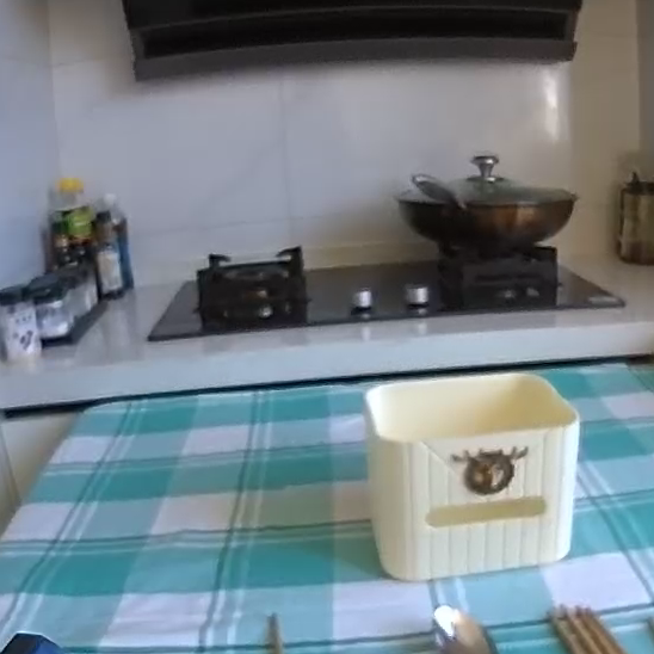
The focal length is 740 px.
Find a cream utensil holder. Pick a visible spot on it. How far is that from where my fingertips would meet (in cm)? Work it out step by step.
Where the fingertips would meet: pixel (371, 626), depth: about 13.1 cm
Cream utensil holder: pixel (469, 458), depth: about 54.1 cm
Ahead = object depth - fingertip depth = 54.1 - 13.1 = 41.0 cm
Right of the fingertips: about 7.1 cm
Down from the fingertips: about -1.6 cm
Total distance = sqrt(ahead^2 + right^2 + down^2) = sqrt(41.0^2 + 7.1^2 + (-1.6)^2) = 41.6 cm
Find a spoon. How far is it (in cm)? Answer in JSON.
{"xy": [462, 642], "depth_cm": 48.2}
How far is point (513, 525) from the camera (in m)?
0.571
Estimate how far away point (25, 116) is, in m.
1.153
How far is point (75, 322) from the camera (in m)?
1.126
